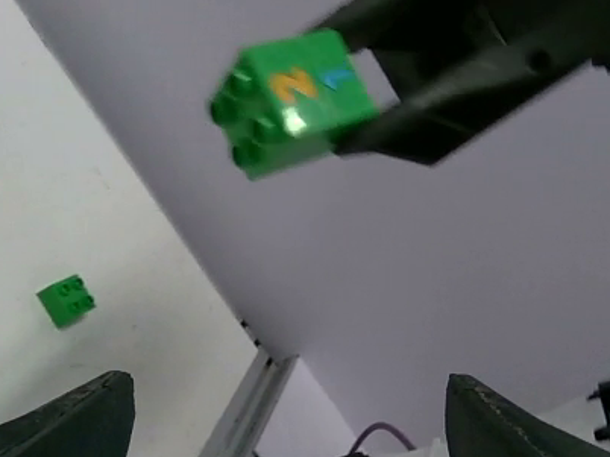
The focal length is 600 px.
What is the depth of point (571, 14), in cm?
22.1
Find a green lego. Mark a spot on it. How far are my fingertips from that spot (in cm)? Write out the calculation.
Where the fingertips would meet: at (285, 385), depth ≈ 14.9 cm
Green lego: at (293, 93), depth ≈ 17.6 cm
Ahead = object depth - fingertip depth = 17.6 - 14.9 = 2.7 cm
Right of the fingertips ≈ 0.1 cm
Down from the fingertips ≈ -8.3 cm
Total distance = sqrt(ahead^2 + right^2 + down^2) = sqrt(2.7^2 + 0.1^2 + (-8.3)^2) = 8.7 cm
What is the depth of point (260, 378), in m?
0.703
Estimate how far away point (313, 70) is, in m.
0.182
